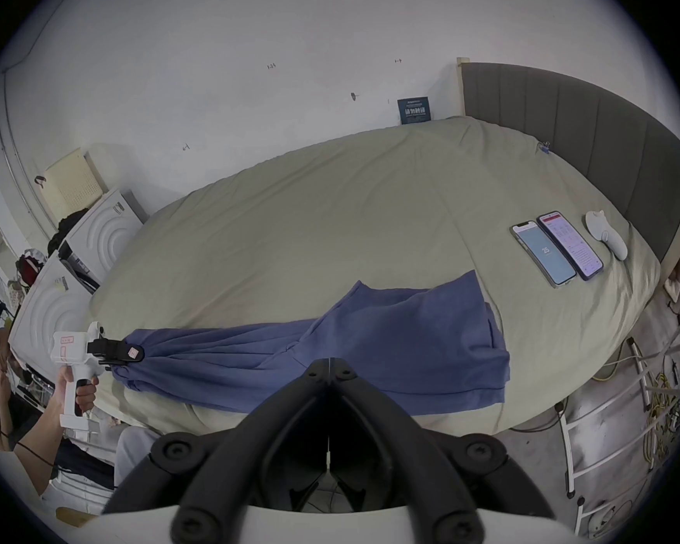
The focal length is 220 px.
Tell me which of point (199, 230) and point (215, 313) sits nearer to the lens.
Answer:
Point (215, 313).
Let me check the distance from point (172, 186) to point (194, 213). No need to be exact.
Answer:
27 inches.
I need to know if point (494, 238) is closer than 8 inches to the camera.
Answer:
Nope.
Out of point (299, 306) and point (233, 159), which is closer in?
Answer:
Point (299, 306).
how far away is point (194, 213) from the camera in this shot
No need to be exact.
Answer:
30 inches.
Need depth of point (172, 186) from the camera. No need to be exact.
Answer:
43 inches.
